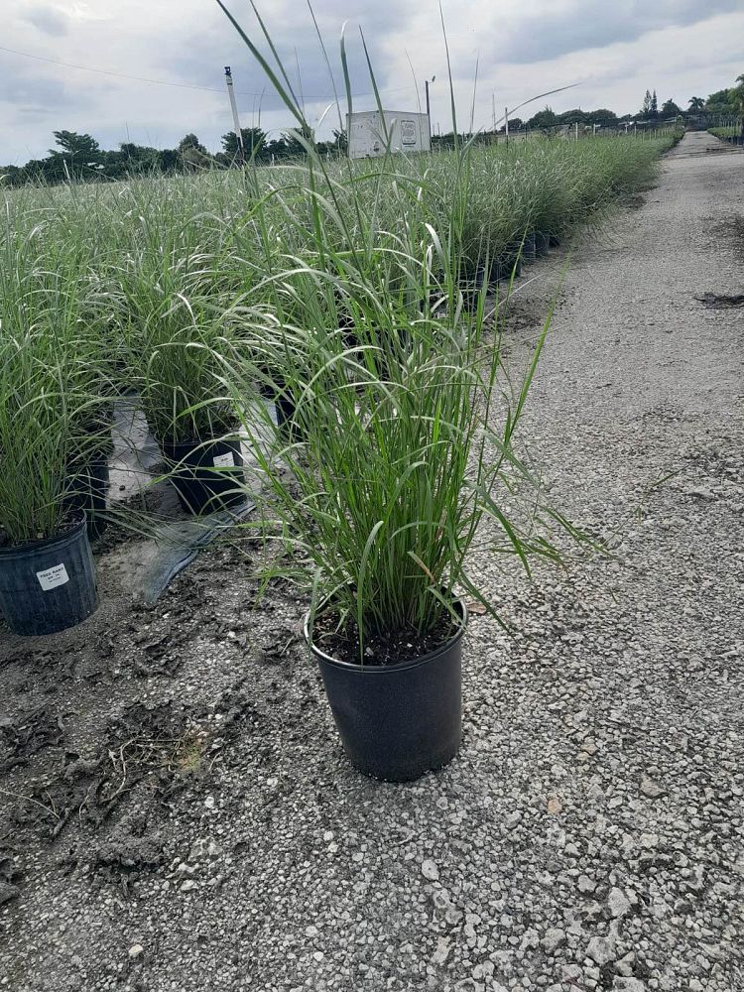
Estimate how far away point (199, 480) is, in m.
2.184
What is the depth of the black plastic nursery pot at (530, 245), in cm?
555.9
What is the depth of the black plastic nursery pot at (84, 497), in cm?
214.5
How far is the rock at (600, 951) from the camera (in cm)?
93.1
